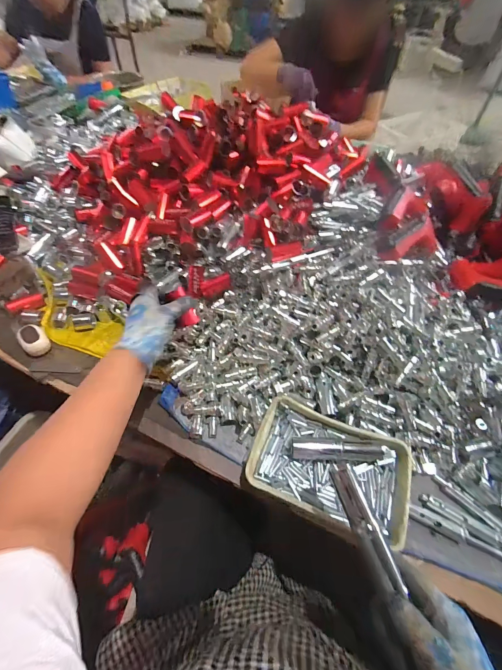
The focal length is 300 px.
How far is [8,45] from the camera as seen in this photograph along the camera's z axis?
160.0 cm

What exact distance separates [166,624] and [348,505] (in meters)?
0.331

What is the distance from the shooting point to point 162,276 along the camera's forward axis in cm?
61.8

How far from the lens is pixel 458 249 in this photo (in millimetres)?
624

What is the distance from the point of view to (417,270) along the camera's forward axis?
501 mm

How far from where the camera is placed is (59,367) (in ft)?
1.714

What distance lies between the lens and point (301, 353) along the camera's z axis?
47.1 cm

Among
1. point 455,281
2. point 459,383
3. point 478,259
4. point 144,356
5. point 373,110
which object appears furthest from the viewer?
point 373,110

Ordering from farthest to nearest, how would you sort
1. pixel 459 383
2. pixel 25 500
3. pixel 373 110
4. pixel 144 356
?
pixel 373 110
pixel 459 383
pixel 144 356
pixel 25 500

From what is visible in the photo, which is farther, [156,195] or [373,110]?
[373,110]

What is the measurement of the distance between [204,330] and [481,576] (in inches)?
19.78

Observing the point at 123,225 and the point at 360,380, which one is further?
the point at 123,225

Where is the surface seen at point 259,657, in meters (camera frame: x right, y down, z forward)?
(0.007, 0.274, 0.257)

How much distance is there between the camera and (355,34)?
1.056 metres

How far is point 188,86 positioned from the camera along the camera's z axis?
1.279 meters

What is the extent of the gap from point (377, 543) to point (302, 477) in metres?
0.131

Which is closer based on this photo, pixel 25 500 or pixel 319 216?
pixel 25 500

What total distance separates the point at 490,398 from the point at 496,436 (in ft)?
0.173

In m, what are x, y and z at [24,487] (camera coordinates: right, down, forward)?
(-0.211, 0.142, 0.276)

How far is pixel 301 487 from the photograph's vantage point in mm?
411

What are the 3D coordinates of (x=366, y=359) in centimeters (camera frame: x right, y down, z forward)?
(18.2, 3.8, 47.4)

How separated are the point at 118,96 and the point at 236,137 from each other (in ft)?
2.570

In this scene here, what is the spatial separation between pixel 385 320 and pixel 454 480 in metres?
0.244
